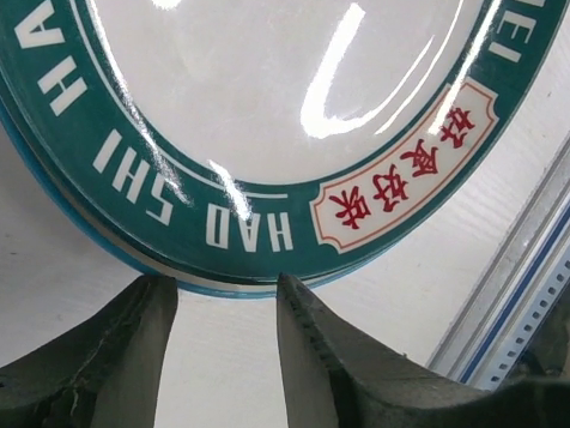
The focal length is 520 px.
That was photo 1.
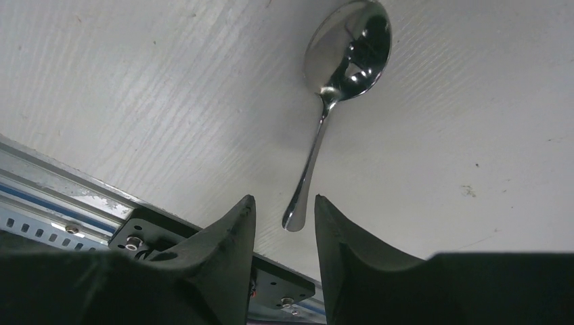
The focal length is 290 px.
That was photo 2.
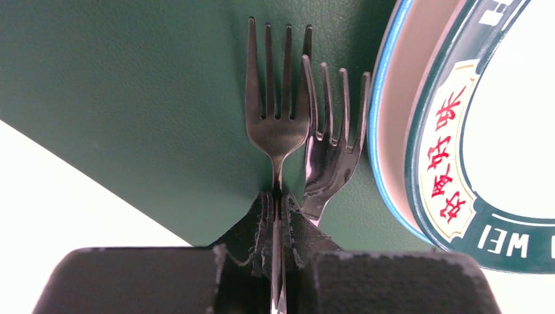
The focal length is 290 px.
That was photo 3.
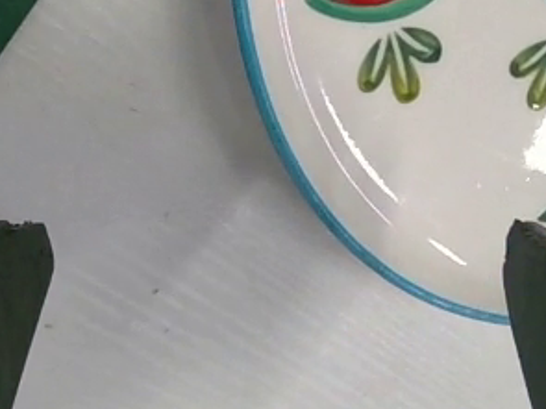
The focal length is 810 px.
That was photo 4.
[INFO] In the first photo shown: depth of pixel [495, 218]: 302 mm
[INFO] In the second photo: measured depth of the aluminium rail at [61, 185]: 214 mm
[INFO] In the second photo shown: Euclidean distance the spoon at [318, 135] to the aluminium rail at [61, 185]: 193 mm
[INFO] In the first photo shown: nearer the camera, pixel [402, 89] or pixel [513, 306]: pixel [402, 89]
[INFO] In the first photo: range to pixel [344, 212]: 183 mm
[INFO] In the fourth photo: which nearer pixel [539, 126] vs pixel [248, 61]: pixel [248, 61]
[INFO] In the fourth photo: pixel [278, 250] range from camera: 202 mm
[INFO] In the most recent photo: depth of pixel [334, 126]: 189 mm
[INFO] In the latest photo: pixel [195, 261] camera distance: 196 mm
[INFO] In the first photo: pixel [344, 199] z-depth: 184 mm
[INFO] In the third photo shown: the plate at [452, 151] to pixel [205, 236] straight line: 140 mm
